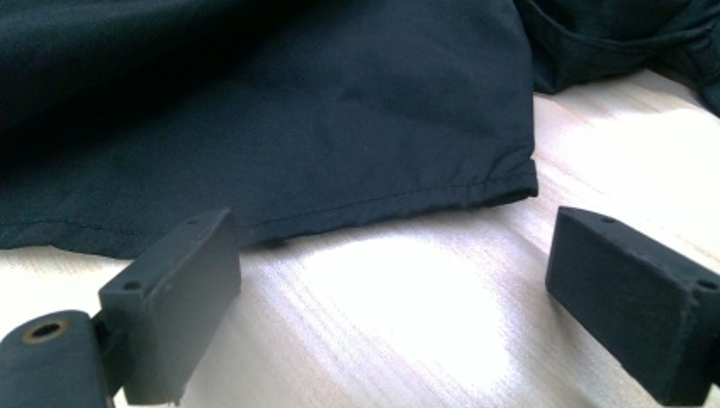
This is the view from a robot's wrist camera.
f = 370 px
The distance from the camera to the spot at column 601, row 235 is 71 millimeters.
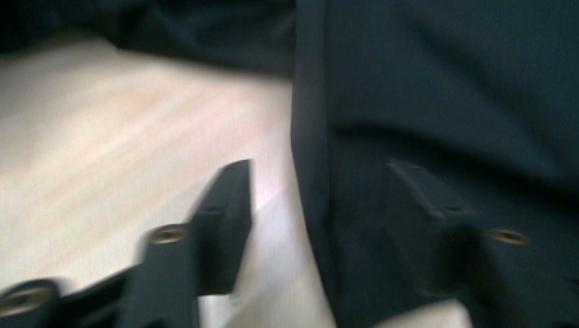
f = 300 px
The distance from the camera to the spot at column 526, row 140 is 133 millimeters.
